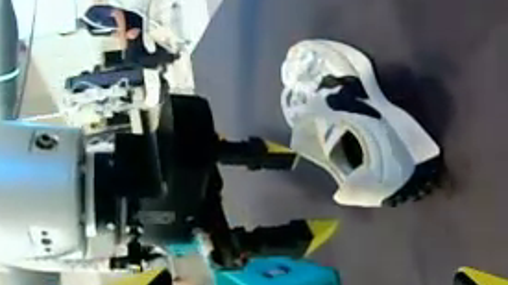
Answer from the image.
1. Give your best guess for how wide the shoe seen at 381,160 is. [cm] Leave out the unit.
12.3
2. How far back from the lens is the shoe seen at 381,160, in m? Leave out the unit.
0.403
